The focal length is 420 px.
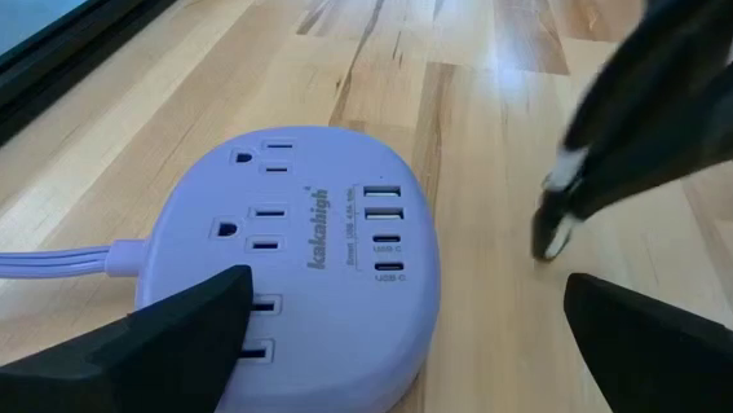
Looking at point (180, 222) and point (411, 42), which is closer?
point (180, 222)

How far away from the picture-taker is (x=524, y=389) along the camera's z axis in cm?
12.4

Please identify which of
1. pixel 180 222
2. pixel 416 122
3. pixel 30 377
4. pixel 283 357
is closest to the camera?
pixel 30 377

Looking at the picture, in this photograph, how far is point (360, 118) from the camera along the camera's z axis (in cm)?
21.6

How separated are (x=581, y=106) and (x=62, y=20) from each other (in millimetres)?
275

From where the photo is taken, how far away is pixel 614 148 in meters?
0.114

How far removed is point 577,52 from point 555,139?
10.4 cm

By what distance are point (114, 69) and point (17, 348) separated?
0.549 feet

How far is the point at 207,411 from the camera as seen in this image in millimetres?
84

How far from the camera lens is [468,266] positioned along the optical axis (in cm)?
15.5

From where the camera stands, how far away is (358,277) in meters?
0.115

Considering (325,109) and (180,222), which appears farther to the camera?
(325,109)

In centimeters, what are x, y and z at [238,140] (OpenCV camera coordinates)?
(-4.7, -2.4, 15.4)

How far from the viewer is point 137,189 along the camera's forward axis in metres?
0.176

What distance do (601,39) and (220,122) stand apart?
0.262 m

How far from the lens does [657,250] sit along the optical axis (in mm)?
163

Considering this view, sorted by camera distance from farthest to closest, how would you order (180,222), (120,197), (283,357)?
1. (120,197)
2. (180,222)
3. (283,357)

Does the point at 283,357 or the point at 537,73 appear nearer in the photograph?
the point at 283,357

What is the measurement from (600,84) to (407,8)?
22.8 centimetres

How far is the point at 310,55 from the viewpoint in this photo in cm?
25.9

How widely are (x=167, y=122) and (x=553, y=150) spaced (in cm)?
19.1

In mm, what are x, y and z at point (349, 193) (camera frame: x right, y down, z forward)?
(-5, -4, 137)

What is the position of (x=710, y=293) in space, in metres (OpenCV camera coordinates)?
(0.127, 0.032, 0.150)
